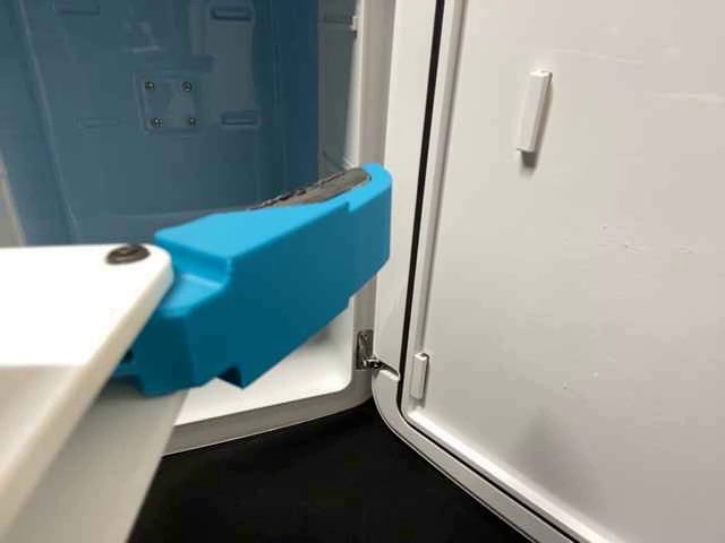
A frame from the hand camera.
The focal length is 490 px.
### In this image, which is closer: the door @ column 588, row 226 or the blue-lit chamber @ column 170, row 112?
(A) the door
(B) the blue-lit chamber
A

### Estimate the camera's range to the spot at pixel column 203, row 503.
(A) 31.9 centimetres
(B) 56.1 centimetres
A

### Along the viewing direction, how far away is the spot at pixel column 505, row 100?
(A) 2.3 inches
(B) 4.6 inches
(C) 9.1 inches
C

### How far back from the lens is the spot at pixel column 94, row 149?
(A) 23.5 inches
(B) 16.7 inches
B

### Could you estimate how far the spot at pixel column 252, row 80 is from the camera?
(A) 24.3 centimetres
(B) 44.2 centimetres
B

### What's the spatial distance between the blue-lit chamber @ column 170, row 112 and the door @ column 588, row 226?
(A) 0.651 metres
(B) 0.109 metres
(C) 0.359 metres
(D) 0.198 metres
C

